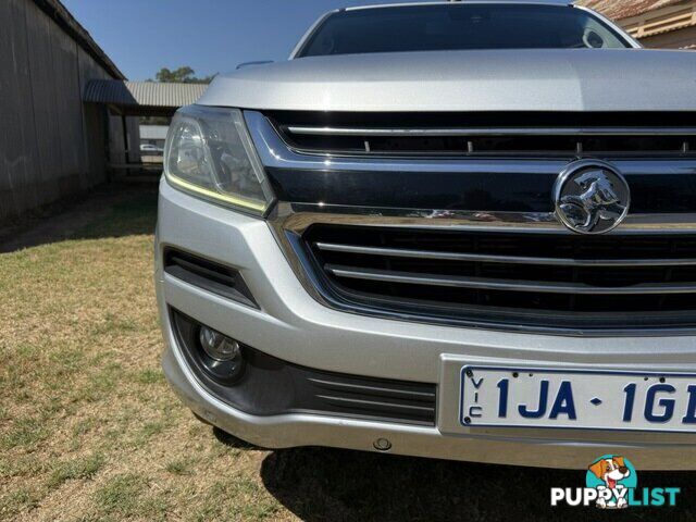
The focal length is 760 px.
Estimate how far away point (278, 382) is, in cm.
161.4
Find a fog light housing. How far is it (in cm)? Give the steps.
Pixel: (220, 356)
Opposite edges: (201, 325), (235, 381)
Size in the image = sqrt((235 - 201)^2 + (381 - 325)^2) = 66 px
Actual size: about 14.5 cm
Depth = focal length * actual size / size in the image = 760 * 14.5 / 66 = 167.0 cm
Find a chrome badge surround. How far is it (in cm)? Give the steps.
Pixel: (591, 197)
Opposite edges: (554, 188), (630, 204)
Size in the image = sqrt((630 - 554)^2 + (204 - 188)^2) = 78 px
Actual size: about 15.0 cm
Depth = focal length * actual size / size in the image = 760 * 15.0 / 78 = 146.2 cm
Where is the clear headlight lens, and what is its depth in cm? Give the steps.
Pixel: (216, 159)
Opposite edges: (174, 116), (265, 210)
Size in the image = sqrt((265 - 174)^2 + (210 - 116)^2) = 131 px
Actual size: about 28.8 cm
Depth = focal length * actual size / size in the image = 760 * 28.8 / 131 = 167.1 cm
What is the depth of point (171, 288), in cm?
173.7
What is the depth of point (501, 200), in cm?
150.4
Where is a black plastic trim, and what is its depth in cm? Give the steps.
Pixel: (307, 387)
Opposite edges: (185, 357), (433, 413)
Size in the image = sqrt((433 - 185)^2 + (413 - 357)^2) = 254 px
Actual size: about 52.3 cm
Depth = focal length * actual size / size in the image = 760 * 52.3 / 254 = 156.5 cm
